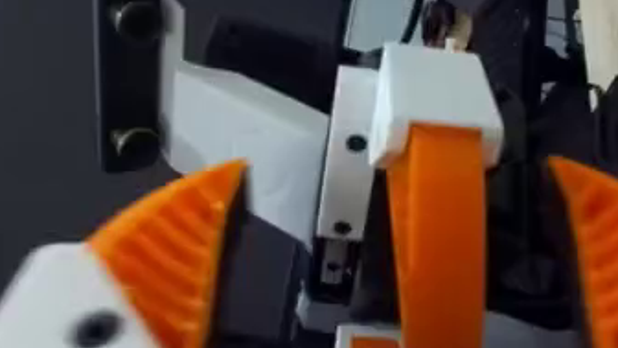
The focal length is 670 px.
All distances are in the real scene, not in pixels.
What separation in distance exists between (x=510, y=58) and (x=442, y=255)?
2.132ft

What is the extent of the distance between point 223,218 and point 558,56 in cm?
63.4

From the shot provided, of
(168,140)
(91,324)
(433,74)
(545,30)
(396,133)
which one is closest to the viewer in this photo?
(91,324)

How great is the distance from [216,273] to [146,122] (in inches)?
6.59

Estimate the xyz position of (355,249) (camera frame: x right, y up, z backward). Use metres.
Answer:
(0.020, -0.032, -0.286)

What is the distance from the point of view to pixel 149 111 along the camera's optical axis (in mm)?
325

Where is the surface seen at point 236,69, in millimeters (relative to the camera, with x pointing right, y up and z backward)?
(-35, 52, -336)

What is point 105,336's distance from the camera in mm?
163

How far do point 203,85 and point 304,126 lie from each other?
5.2cm

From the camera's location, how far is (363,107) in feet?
0.81

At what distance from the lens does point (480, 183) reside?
174 mm

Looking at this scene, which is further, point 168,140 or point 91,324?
point 168,140

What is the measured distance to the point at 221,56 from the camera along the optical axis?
33.4 cm

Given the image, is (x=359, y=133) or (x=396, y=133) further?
(x=359, y=133)

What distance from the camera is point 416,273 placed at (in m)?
0.17

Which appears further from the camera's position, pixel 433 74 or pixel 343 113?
pixel 343 113

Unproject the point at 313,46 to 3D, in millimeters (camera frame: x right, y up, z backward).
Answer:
(3, 67, -355)

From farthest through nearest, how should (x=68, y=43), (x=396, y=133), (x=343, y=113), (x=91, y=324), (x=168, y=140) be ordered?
1. (x=68, y=43)
2. (x=168, y=140)
3. (x=343, y=113)
4. (x=396, y=133)
5. (x=91, y=324)

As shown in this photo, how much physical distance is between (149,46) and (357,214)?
0.12 meters

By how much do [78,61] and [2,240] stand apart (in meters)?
0.84

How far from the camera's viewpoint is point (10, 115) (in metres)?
2.82

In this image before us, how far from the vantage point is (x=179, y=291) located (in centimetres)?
17.2

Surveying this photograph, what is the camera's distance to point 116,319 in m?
0.16
